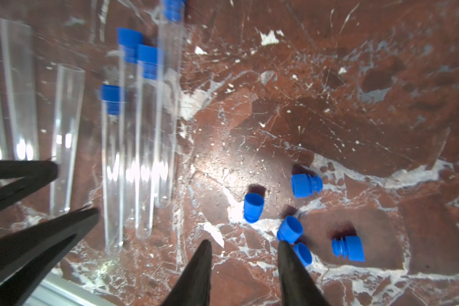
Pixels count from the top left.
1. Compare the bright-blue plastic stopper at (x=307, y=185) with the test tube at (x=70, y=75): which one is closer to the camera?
The bright-blue plastic stopper is closest.
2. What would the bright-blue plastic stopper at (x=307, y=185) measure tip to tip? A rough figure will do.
close to 21 mm
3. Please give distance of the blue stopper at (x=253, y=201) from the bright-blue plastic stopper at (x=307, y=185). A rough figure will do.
Close to 42 mm.
